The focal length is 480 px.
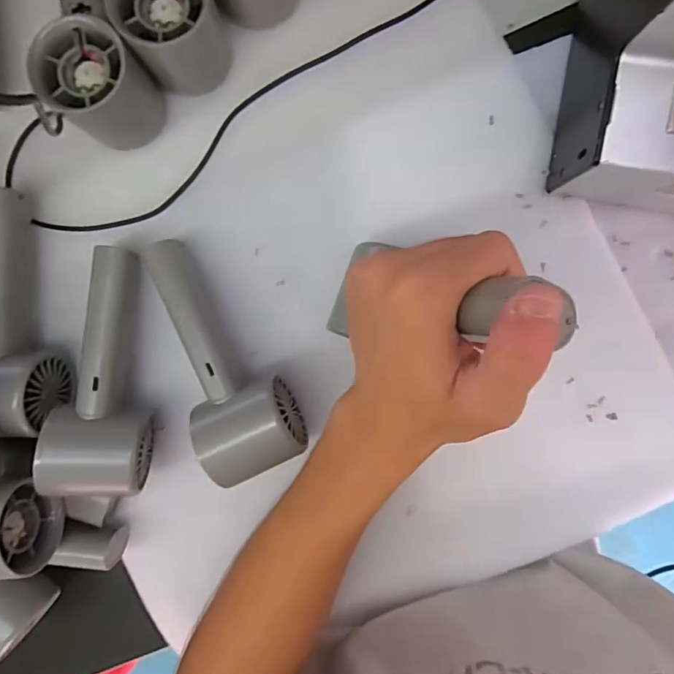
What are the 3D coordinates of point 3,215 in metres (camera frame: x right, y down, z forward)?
(-0.211, -0.078, 0.312)

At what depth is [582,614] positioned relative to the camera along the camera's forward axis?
306mm

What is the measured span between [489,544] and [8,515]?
309 millimetres

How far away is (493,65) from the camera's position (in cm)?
29.6

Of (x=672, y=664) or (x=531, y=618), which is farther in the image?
(x=531, y=618)

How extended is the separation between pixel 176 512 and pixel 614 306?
14.00 inches

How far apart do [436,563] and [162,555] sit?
0.681 feet

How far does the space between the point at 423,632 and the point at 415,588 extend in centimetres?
2.6

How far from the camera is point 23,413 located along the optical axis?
30.6 cm

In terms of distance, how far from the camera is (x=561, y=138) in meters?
0.299

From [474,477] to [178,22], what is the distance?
342 mm

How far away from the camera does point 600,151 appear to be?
0.773 feet

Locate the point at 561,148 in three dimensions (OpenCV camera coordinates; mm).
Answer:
(145, -122, 298)

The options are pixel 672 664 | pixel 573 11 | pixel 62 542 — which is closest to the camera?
pixel 672 664

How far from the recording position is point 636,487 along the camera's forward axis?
0.312 metres

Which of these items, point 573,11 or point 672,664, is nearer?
point 672,664

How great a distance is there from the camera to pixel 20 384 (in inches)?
11.84

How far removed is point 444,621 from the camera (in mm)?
329

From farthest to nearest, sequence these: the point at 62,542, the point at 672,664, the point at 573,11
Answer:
the point at 62,542 > the point at 573,11 > the point at 672,664

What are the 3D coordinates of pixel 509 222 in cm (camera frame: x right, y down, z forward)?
(11.3, -7.5, 30.5)

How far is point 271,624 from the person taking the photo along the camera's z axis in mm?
275
